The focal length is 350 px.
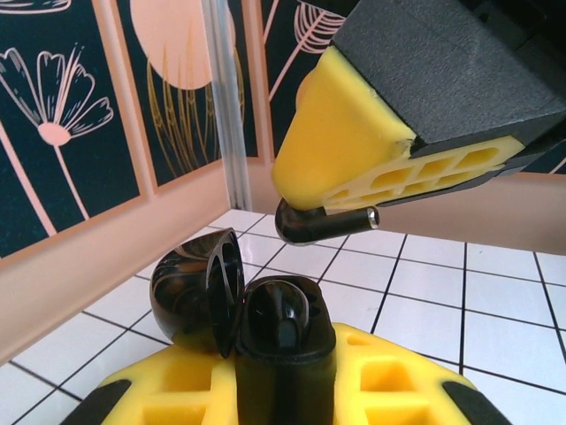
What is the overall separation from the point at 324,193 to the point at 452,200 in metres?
0.653

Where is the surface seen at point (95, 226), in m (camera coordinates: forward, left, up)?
(0.556, 0.296, -0.019)

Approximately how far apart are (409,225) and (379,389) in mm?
692

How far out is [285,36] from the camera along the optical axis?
0.691 m

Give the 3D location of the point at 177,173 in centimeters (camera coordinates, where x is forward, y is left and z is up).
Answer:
(70.4, 20.9, 8.1)

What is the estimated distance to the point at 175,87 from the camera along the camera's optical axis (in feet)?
2.205

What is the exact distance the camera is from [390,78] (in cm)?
8.1

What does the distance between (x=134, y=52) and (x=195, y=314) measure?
0.637m

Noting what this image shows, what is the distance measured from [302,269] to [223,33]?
20.42 inches

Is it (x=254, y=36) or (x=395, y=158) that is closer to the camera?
(x=395, y=158)

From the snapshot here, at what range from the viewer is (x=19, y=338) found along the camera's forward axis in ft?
1.529

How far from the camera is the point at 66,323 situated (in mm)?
486

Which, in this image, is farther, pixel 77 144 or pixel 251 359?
pixel 77 144

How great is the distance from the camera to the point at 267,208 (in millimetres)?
874

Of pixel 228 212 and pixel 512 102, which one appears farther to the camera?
pixel 228 212

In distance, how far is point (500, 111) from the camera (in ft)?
0.249

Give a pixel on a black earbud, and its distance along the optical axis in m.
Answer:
(309,223), 0.098 m

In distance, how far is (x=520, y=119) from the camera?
0.246 feet

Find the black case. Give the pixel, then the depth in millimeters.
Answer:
[285,328], 64 millimeters
